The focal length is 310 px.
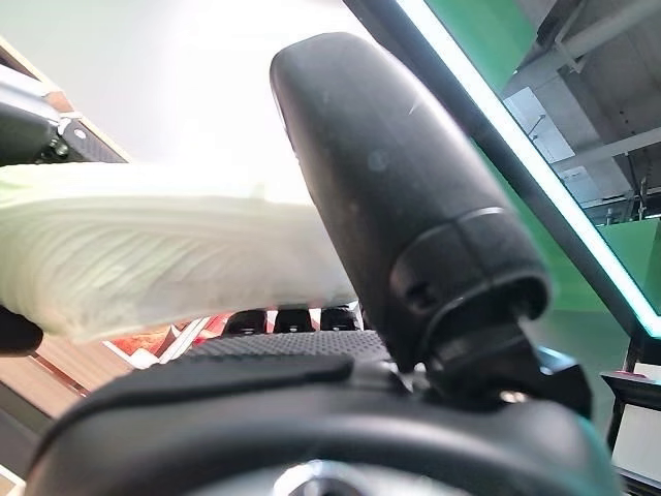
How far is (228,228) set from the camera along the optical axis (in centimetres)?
11.6

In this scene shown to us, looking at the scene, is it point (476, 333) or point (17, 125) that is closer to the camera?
point (476, 333)

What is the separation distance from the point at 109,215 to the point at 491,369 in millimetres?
123

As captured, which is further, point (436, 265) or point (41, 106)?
point (41, 106)

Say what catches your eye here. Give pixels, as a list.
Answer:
- cabbage [155,257]

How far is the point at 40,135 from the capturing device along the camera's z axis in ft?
0.529

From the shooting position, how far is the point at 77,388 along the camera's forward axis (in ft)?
1.216

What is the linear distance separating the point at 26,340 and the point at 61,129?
0.362ft

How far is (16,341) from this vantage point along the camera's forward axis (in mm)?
135

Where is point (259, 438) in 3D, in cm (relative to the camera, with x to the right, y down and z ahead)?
(-1.0, 3.1, 5.0)

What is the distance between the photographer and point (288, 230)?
0.393 feet

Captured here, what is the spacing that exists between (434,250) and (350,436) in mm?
33

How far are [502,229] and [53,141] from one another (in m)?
0.216

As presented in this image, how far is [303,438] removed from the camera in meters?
0.050

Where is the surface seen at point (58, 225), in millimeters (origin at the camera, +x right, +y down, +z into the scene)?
(-94, -5, 111)

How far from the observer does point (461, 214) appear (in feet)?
0.175

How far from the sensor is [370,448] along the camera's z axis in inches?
1.93
